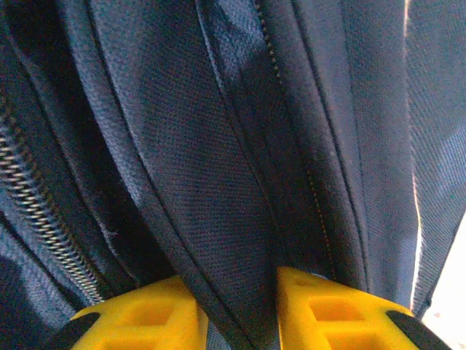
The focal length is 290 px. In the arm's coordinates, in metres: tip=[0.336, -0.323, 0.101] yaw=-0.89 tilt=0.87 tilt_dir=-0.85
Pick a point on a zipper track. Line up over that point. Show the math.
Zipper track: at (22, 179)
Where the gripper would land: (240, 283)
Error right in the image ≈ -0.043 m
Error up in the image ≈ 0.045 m
Image right, in the arm's axes = (cos(yaw), sin(yaw)) = (cos(-0.89), sin(-0.89)) = (0.629, -0.777)
Image up, in the arm's axes = (-sin(yaw), cos(yaw)) = (0.777, 0.629)
Move = error right · image right + error up · image up = -0.043 · (0.629, -0.777) + 0.045 · (0.777, 0.629) = (0.008, 0.062) m
Goal = tip + move = (0.336, -0.323) + (0.008, 0.062) = (0.344, -0.261) m
Distance to move = √(0.008² + 0.062²) = 0.063 m
Already lined up (within 0.02 m)? 0.063 ≥ 0.02, so no
